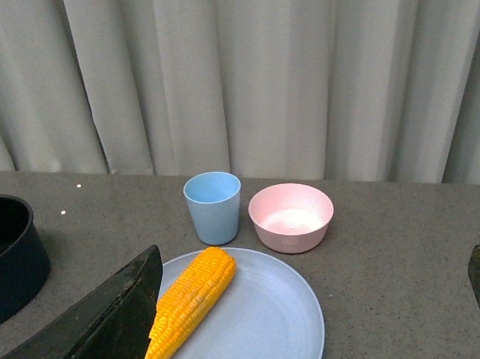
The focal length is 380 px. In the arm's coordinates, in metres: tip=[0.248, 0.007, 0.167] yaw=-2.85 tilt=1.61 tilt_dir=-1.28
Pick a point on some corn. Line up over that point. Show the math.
Corn: pixel (194, 293)
Where the gripper would land: below the image
Offset right in the image ≈ -0.102 m
Offset up in the image ≈ 0.206 m
Image right, in the arm's axes = (cos(yaw), sin(yaw)) = (cos(-2.85), sin(-2.85)) = (-0.958, -0.287)
Image up, in the arm's axes = (-sin(yaw), cos(yaw)) = (0.287, -0.958)
Move = offset right · image right + offset up · image up = -0.102 · (-0.958, -0.287) + 0.206 · (0.287, -0.958) = (0.157, -0.168) m
Goal = tip + move = (0.248, 0.007) + (0.157, -0.168) = (0.405, -0.161) m
Distance to move = √(0.157² + (-0.168)²) = 0.230 m
Lined up already (within 0.02 m)? 0.230 ≥ 0.02, so no
